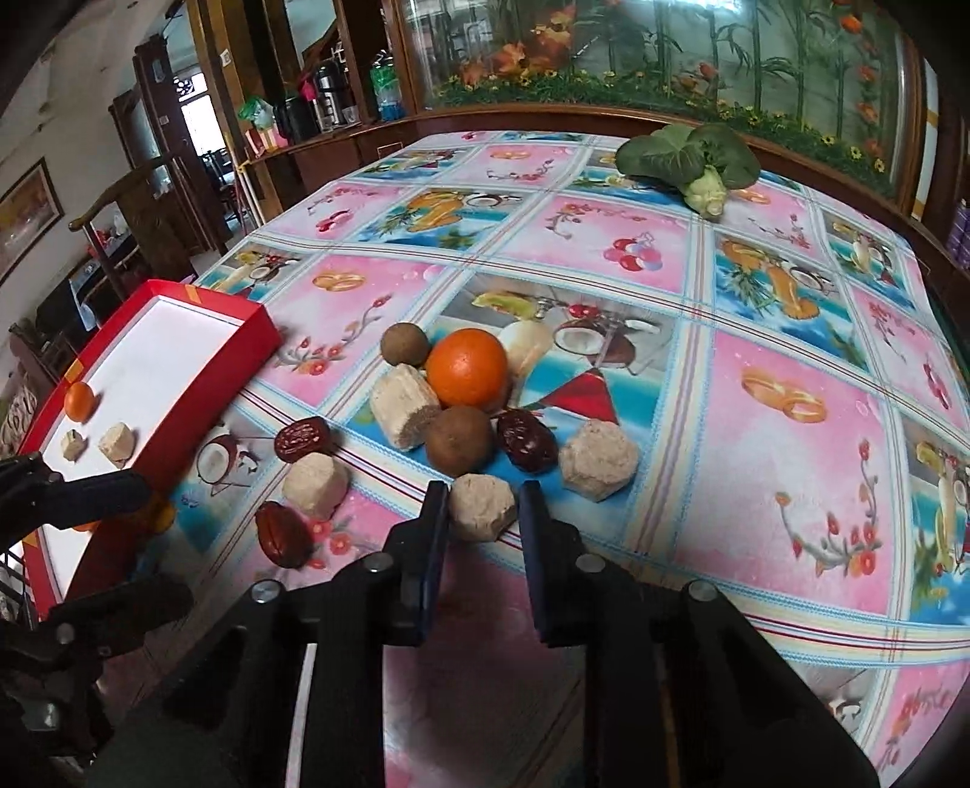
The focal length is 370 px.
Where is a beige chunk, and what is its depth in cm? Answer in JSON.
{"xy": [598, 460], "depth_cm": 11.7}
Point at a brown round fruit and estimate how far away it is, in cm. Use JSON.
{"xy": [459, 439], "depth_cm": 12.6}
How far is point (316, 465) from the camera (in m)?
0.133
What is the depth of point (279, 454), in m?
0.142
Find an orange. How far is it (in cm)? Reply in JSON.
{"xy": [466, 368], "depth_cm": 13.7}
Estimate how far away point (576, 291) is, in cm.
20.0
